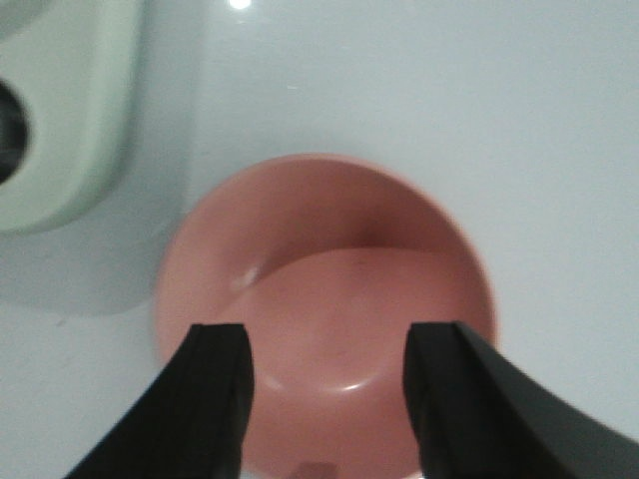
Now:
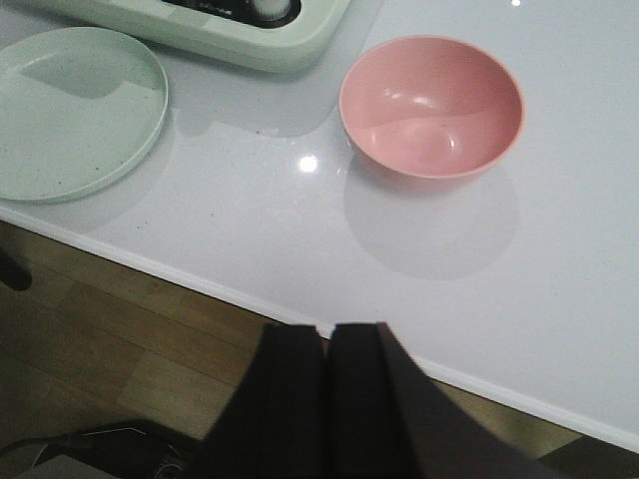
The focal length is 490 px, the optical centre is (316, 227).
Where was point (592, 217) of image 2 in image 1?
[605, 398]
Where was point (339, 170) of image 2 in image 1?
hidden
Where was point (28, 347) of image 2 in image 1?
out of view
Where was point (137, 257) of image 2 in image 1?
out of view
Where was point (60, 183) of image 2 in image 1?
out of view
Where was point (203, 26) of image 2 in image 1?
out of view
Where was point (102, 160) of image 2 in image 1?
out of view
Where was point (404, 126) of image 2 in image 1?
[292, 285]
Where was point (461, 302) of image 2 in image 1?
out of view
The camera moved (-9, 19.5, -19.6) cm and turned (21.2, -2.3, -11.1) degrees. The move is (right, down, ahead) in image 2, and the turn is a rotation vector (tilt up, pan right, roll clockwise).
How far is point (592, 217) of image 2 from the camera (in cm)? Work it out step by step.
Same point in image 1: (605, 398)
Lens distortion: small
With the camera's turn undone = (605, 398) rotated by (-21.2, 2.3, 11.1) degrees = (646, 733)
Disparity in y = 733 − 217 = 516 px
Pixels from centre = 733 − 227 = 506 px
Depth = (focal length × move down − pixels from centre × move ahead) / disparity = (490 × 19.5 − 506 × (-19.6)) / 516 = (9555 − (-9917.6)) / 516 = 19472.6 / 516 = 37.7 cm
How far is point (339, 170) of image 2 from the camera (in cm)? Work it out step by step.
Same point in image 1: hidden, so can't triangulate
Depth by eye ≈ 40.6 cm
